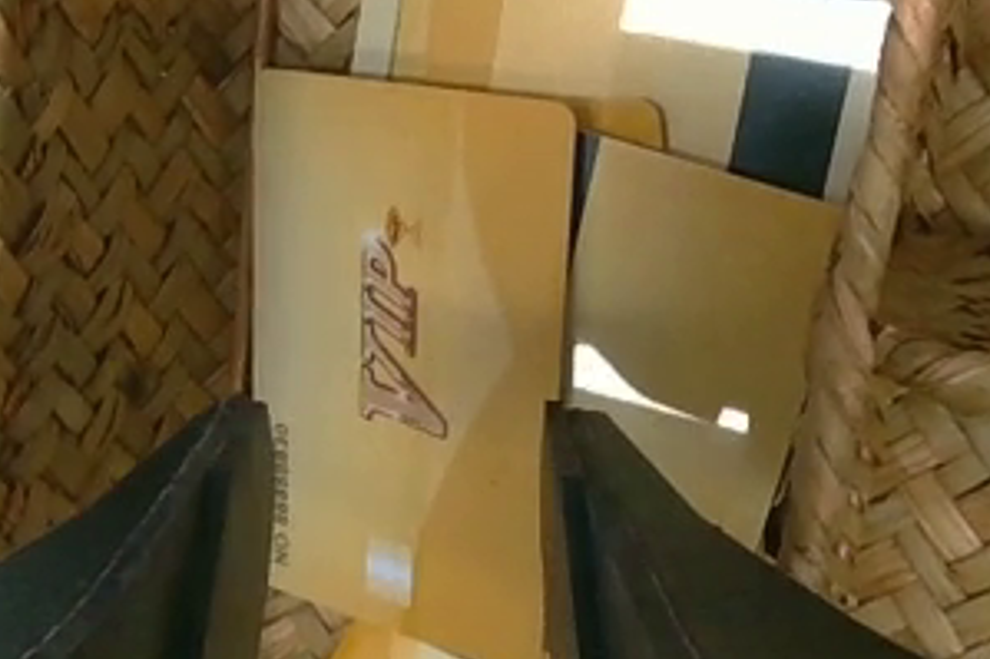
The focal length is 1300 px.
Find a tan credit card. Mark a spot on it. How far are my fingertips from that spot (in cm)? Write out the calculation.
Where the fingertips would meet: at (405, 436), depth ~ 14.9 cm
Tan credit card: at (412, 206), depth ~ 18.8 cm
Ahead = object depth - fingertip depth = 18.8 - 14.9 = 3.9 cm
Right of the fingertips ~ -0.1 cm
Down from the fingertips ~ -2.8 cm
Distance = sqrt(ahead**2 + right**2 + down**2) = sqrt(3.9**2 + (-0.1)**2 + (-2.8)**2) = 4.8 cm
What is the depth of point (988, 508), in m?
0.171
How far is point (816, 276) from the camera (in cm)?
16.8
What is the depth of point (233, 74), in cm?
19.8
